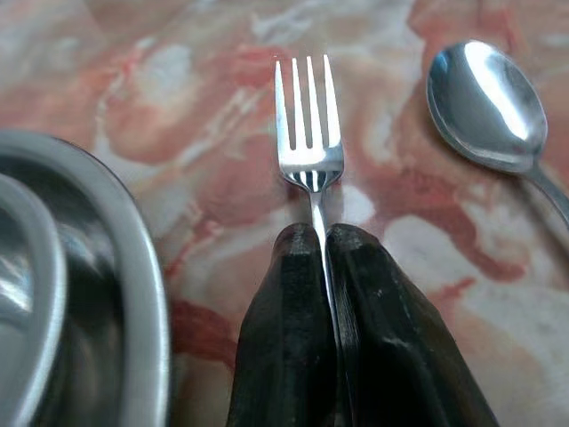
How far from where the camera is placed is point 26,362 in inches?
2.79

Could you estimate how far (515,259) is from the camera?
0.11 meters

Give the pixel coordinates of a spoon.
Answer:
[486,103]

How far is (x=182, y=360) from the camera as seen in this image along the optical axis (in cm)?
10.8

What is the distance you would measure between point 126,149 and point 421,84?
14.2 cm

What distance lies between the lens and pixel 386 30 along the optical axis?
0.637 feet

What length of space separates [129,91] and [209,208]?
0.11m

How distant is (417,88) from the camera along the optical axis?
0.16 metres

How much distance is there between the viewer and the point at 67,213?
0.10 meters

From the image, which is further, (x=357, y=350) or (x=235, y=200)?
(x=235, y=200)

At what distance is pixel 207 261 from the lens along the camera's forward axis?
4.97 inches

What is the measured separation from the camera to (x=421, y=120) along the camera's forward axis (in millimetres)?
150

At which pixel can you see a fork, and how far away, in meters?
(310, 161), 0.132 meters

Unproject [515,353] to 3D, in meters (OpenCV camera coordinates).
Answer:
(0.062, 0.039, 0.095)

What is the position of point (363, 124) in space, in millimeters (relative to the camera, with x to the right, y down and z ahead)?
(34, -37, 154)

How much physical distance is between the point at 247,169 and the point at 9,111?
6.35 inches

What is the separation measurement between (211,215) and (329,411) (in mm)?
87

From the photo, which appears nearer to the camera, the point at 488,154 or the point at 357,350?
the point at 357,350

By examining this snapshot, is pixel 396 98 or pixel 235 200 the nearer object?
pixel 235 200
